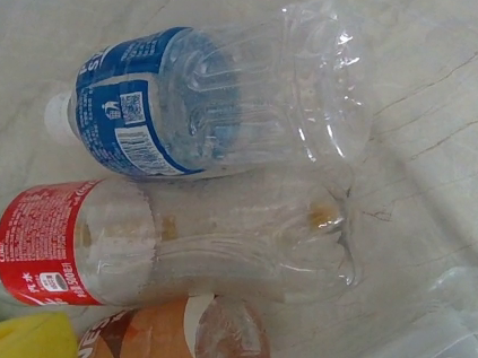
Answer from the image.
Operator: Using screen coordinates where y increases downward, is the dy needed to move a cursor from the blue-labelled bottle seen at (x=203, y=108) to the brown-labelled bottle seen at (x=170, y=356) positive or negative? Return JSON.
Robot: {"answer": "positive"}
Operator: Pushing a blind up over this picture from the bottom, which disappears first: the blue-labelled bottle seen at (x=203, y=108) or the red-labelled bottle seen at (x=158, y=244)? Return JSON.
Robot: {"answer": "the red-labelled bottle"}
